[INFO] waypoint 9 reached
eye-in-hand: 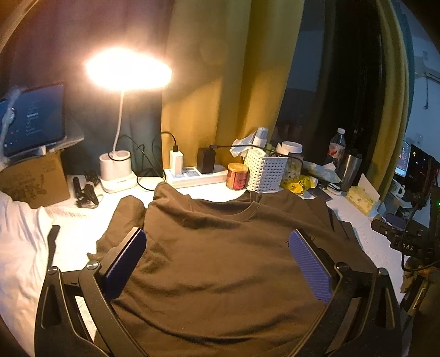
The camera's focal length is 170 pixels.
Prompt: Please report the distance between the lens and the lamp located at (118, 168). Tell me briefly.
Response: Its depth is about 0.386 m.

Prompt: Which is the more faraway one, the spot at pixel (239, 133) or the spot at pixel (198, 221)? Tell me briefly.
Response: The spot at pixel (239, 133), by depth.

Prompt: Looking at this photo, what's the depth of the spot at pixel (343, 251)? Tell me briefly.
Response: 0.279 m, roughly.

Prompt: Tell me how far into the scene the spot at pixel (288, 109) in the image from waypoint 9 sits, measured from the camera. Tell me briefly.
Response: Around 0.778 m.

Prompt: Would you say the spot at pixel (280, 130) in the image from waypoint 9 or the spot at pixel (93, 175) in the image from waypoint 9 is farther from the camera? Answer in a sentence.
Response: The spot at pixel (280, 130) in the image from waypoint 9 is further away.

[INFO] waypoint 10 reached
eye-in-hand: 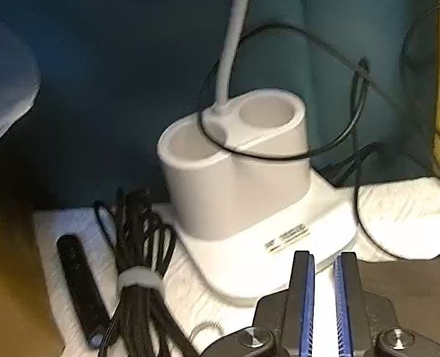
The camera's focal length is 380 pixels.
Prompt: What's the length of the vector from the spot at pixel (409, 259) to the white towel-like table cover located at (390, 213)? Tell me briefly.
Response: Just about 0.045 m.

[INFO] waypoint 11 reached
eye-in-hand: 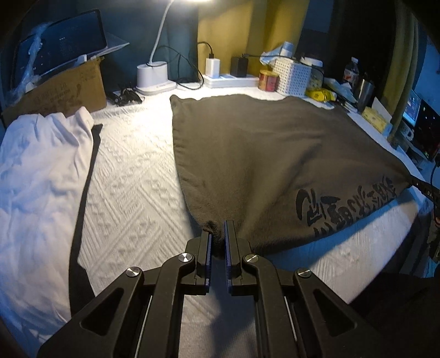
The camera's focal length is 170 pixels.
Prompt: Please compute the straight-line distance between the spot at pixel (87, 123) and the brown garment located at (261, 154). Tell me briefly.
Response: Roughly 0.282 m.

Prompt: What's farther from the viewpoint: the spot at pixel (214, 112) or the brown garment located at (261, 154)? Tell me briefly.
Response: It's the spot at pixel (214, 112).

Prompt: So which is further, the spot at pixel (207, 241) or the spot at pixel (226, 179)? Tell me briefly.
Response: Looks like the spot at pixel (226, 179).

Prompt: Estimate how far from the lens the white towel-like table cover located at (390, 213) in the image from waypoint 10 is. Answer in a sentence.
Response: The camera is 0.233 m from the white towel-like table cover located at (390, 213) in the image from waypoint 10.

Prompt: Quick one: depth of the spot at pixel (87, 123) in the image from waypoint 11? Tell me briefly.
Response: Its depth is about 0.207 m.

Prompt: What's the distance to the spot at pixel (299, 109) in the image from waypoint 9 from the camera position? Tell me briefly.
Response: It's roughly 0.804 m from the lens.

